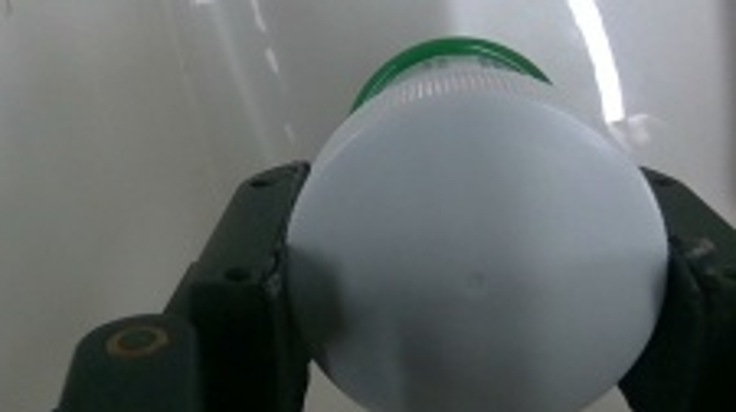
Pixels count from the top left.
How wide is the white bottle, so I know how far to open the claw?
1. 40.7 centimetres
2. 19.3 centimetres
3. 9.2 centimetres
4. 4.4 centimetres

4

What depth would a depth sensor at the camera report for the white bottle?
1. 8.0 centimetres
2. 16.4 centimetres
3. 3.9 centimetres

1

